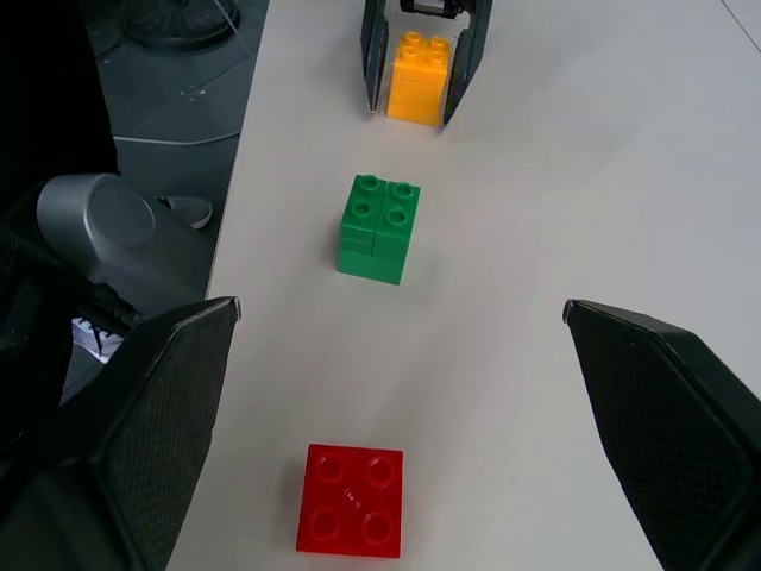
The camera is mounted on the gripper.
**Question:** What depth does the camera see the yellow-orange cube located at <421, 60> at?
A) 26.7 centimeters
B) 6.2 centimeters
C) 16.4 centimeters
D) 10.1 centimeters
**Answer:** A)

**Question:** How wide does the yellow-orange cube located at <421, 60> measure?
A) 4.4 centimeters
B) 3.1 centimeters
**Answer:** B)

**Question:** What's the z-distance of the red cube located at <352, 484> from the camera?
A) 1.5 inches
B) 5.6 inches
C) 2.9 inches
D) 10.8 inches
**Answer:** B)

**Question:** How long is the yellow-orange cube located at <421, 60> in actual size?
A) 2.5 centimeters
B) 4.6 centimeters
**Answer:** B)

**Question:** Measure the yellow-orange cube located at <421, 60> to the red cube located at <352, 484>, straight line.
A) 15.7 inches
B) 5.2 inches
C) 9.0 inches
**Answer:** C)

